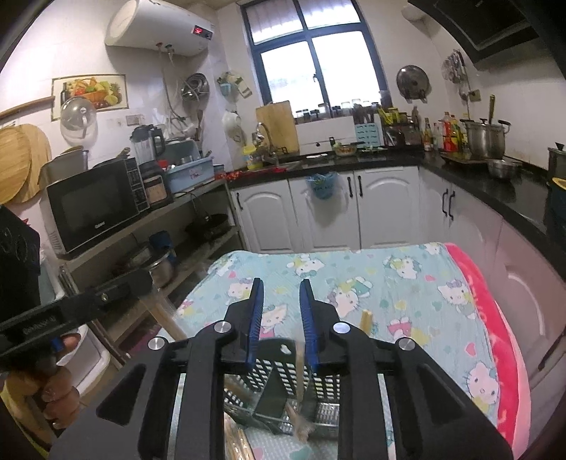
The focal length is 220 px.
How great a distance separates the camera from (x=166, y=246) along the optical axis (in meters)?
1.06

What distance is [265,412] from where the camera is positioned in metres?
0.19

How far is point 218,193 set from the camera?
149.8 centimetres

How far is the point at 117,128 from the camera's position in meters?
0.95

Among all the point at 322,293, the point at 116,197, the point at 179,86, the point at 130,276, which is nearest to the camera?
the point at 130,276

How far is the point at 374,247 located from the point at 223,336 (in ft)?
4.74

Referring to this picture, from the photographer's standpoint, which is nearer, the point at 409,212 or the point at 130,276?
the point at 130,276

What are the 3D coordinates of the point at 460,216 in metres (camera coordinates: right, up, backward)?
(0.682, 0.061, -0.615)

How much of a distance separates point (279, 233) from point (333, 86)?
135.8cm

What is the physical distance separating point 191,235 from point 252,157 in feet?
2.81

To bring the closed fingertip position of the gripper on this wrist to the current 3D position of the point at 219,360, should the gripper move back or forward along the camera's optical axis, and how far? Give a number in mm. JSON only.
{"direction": "back", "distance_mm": 67}

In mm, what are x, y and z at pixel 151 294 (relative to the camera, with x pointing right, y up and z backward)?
(-92, -44, -129)

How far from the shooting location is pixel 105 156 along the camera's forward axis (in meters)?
0.90

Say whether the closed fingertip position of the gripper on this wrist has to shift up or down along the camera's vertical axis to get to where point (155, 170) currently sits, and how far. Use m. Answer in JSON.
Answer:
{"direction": "up", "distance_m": 0.346}

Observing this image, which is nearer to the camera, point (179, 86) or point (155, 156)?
point (155, 156)

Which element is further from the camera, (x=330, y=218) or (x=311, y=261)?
(x=330, y=218)

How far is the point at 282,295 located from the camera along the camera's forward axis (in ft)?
1.70

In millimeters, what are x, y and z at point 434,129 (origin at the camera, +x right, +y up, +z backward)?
(1167, 781, -1205)

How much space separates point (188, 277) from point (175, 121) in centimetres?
118.6

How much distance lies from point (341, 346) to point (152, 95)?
178.4 centimetres

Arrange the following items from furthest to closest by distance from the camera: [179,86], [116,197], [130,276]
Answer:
[179,86] → [116,197] → [130,276]

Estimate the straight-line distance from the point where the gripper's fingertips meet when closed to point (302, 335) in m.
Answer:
0.31

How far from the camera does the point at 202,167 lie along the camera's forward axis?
4.229ft

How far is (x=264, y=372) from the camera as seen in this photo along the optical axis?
249 mm

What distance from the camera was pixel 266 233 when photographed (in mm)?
1556

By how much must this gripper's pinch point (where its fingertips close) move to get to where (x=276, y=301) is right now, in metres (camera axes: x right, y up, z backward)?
(-0.012, -0.130, -0.374)

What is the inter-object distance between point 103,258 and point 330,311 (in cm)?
128.3
